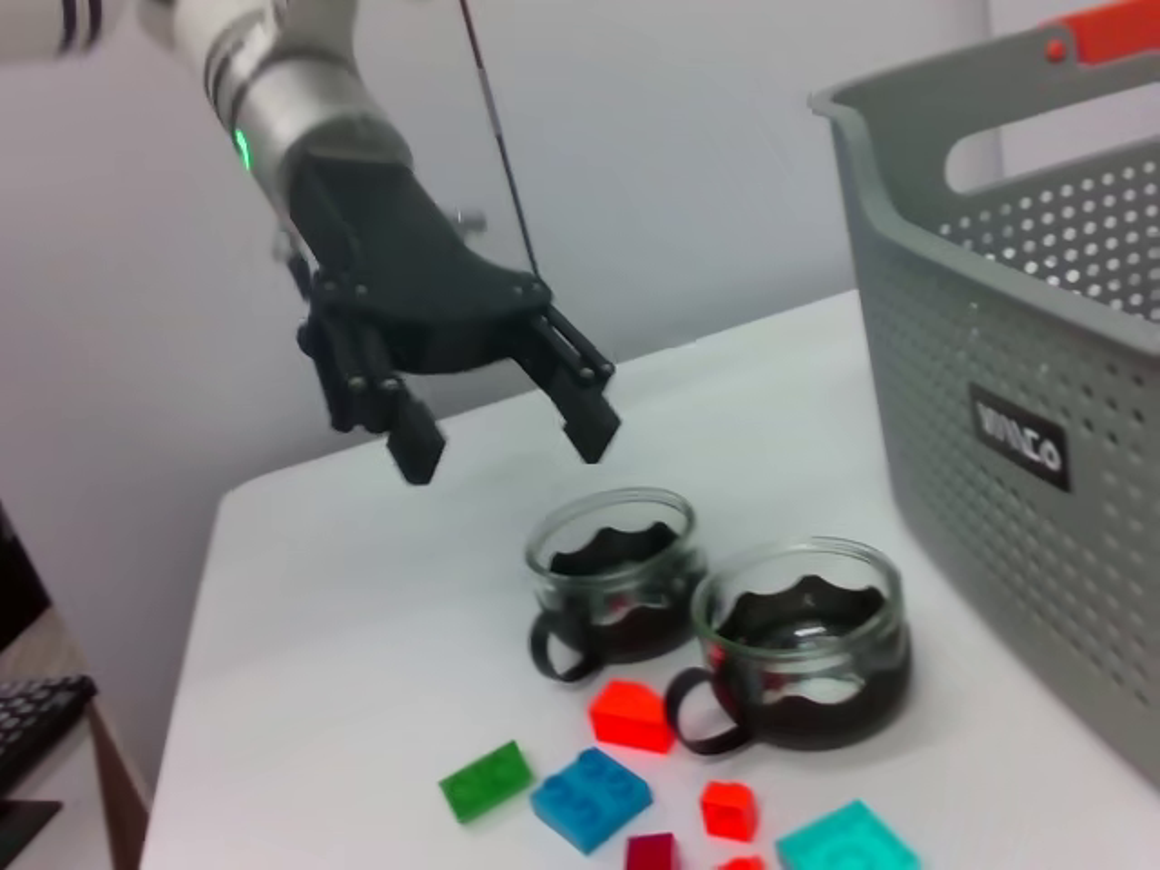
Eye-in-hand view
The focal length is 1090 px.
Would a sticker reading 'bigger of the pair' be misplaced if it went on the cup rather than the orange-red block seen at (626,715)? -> No
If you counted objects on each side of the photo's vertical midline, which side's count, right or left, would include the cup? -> Right
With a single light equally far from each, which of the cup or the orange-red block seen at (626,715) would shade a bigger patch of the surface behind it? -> The cup
